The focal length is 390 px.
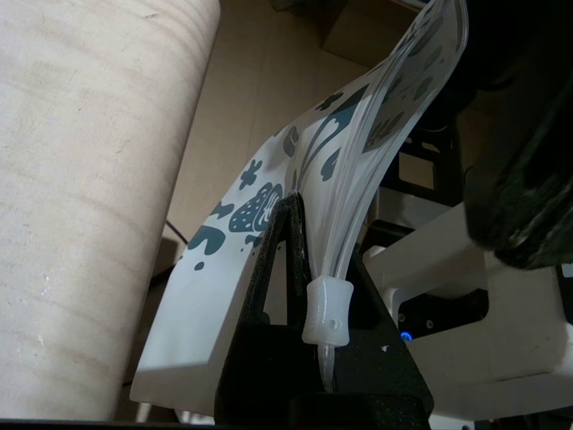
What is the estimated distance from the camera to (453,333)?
0.972 feet

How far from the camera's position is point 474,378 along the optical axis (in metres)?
0.27

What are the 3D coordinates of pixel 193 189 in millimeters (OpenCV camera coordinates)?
(-265, -73, 1089)

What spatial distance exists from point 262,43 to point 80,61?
129.6 cm

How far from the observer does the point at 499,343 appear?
252 mm

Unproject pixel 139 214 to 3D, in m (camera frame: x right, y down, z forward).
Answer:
(-0.081, 0.000, 0.210)

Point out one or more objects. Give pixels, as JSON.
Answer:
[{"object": "white slider", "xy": [328, 311]}, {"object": "bag", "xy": [221, 251]}]

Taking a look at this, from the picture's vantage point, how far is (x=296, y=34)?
1498 mm

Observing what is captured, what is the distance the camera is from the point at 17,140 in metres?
0.19

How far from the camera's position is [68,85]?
0.712ft

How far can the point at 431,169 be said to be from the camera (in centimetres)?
58.0

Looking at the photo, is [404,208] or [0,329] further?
[404,208]

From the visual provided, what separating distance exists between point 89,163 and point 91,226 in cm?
3.7

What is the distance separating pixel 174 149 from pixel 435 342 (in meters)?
0.25

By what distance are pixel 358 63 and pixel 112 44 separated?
1472 mm

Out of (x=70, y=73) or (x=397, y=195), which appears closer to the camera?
(x=70, y=73)

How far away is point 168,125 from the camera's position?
0.24 m

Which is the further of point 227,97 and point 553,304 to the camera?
point 227,97
